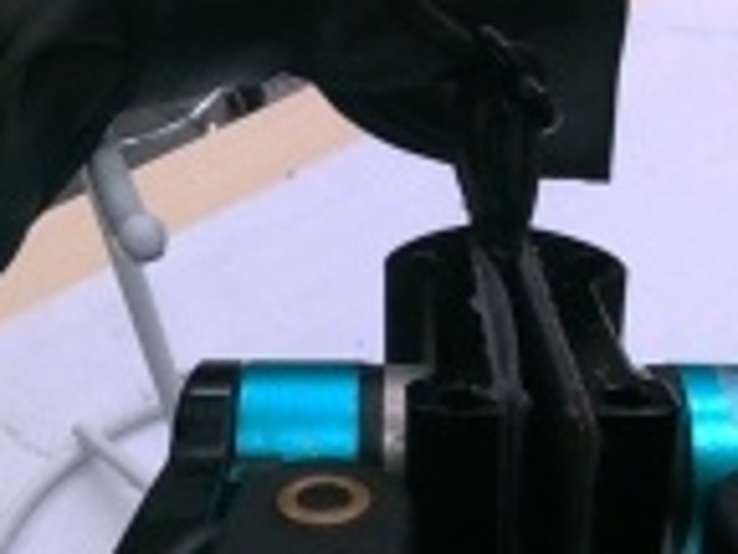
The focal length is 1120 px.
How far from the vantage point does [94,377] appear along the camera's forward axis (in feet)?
1.199

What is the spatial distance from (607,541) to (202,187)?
1.231 feet

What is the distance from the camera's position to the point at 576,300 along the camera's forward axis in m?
0.105

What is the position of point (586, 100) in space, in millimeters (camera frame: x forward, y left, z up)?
(138, -27, 22)

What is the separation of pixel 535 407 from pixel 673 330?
28.5cm

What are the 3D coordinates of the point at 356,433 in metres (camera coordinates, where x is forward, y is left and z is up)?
(0.087, 0.001, -0.012)

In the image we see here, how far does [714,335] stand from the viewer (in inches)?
13.99

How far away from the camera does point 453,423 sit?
83 mm

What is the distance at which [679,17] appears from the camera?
0.497 m

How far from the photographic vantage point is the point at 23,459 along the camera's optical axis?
1.120 ft

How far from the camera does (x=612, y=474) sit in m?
0.083

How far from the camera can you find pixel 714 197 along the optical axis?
40.6cm

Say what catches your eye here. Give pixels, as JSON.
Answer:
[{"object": "black bow tie", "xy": [69, 43]}]

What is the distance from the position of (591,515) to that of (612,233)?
0.321 metres

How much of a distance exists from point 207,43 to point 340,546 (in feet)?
0.206
